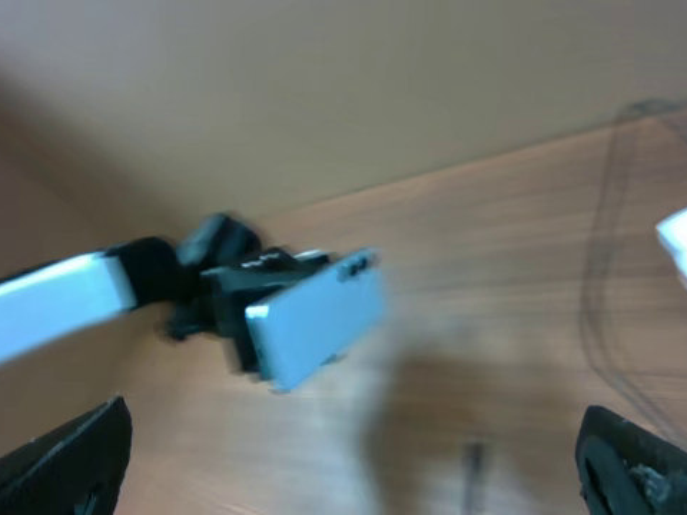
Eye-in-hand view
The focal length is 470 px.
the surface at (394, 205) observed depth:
74.9 centimetres
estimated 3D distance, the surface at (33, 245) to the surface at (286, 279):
86.6 centimetres
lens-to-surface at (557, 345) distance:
44.4 centimetres
